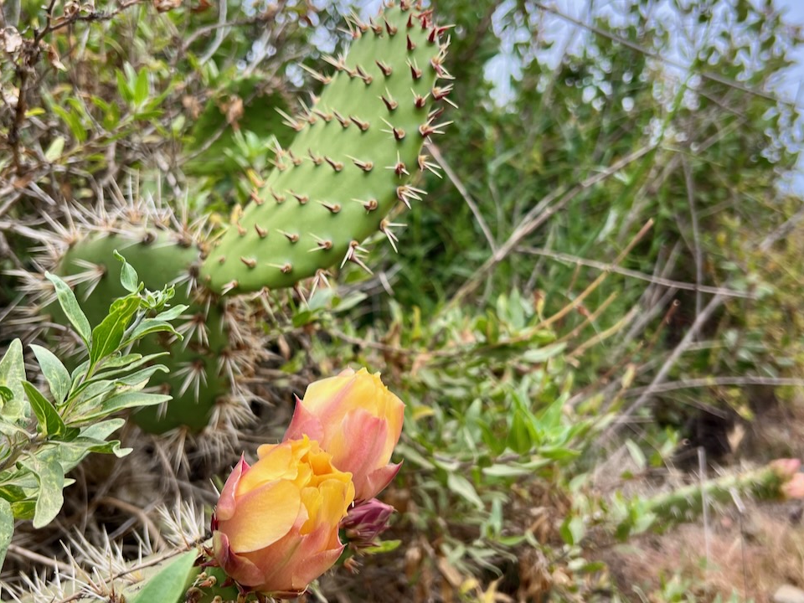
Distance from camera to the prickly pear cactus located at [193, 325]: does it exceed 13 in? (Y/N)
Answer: Y
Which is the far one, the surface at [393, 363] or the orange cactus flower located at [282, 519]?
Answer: the surface at [393, 363]
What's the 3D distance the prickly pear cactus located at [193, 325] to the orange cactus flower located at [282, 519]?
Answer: ~26.1 cm
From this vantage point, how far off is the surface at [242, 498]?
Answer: ~36.7 cm
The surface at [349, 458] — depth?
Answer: ~39.8 cm
